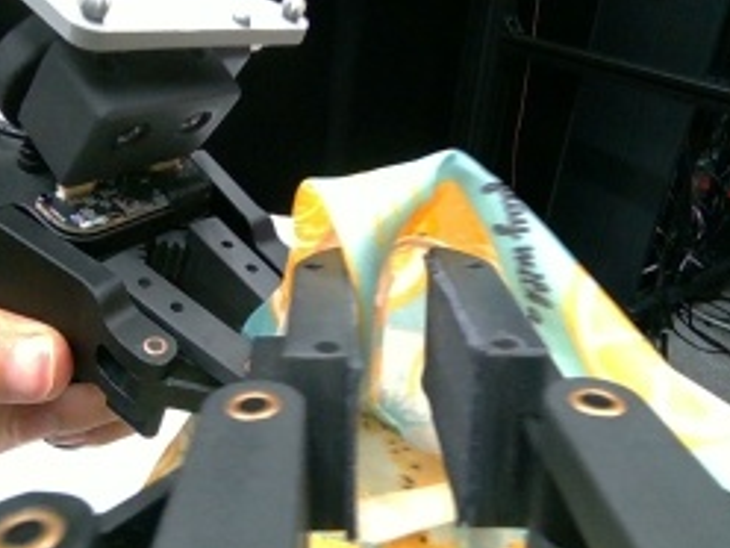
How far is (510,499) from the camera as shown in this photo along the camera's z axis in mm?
81

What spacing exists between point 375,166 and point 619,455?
147.3 cm

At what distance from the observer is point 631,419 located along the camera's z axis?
0.222 ft

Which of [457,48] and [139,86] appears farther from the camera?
[457,48]

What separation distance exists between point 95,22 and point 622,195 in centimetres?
164.8

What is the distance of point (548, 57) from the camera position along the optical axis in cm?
131.3

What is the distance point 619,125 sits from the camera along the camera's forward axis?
61.22 inches

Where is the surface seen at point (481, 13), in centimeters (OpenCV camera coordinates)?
(24.6, -55.4, 135.3)

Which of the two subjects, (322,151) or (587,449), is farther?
(322,151)

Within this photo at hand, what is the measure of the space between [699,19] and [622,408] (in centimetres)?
151.4

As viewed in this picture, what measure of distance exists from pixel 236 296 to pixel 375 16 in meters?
1.250

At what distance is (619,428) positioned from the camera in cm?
6.6

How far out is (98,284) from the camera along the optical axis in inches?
6.03

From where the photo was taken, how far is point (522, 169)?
1603 mm

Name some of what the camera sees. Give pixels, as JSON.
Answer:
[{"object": "bag", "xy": [537, 290]}]

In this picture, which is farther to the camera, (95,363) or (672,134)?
(672,134)

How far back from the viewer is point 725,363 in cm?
169.5

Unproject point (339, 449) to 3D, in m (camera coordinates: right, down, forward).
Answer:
(-0.003, 0.021, 0.076)
